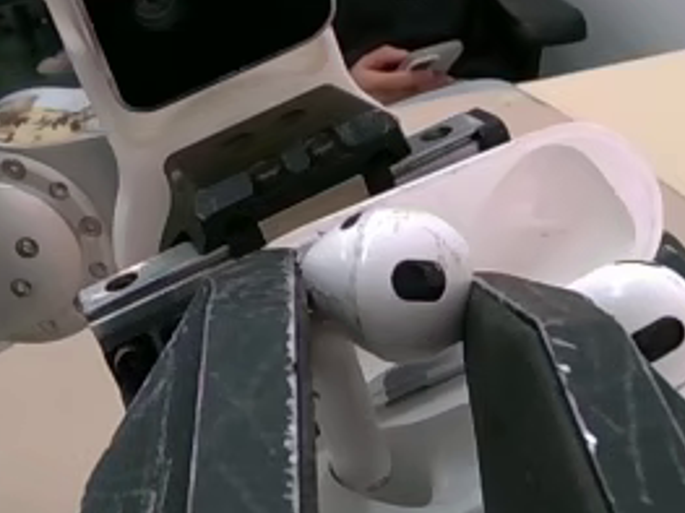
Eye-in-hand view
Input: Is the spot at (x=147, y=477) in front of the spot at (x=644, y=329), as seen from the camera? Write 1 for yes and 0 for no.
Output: 1
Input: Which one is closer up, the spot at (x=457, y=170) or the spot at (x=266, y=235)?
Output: spot at (x=457, y=170)
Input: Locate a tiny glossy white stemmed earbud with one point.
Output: (x=389, y=287)
